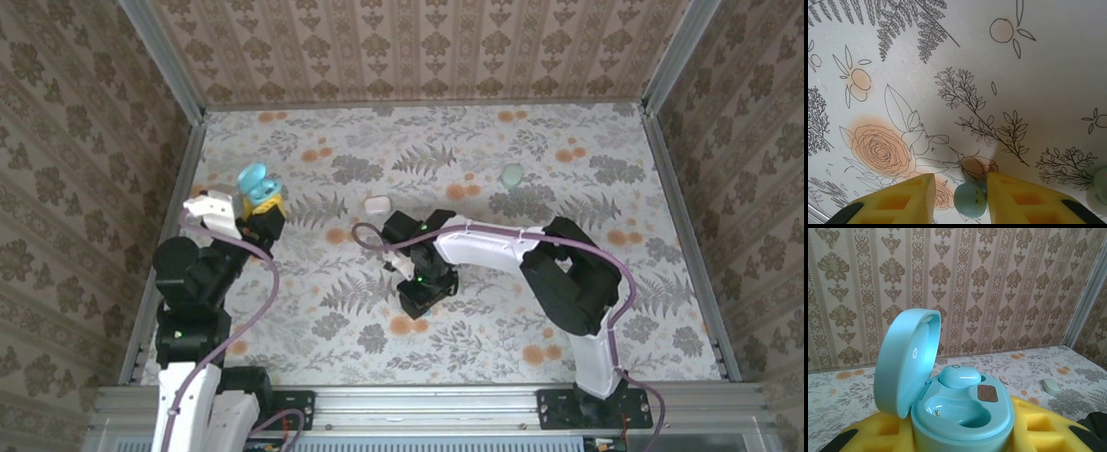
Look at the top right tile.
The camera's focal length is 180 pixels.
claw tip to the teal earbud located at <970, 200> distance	0.010 meters
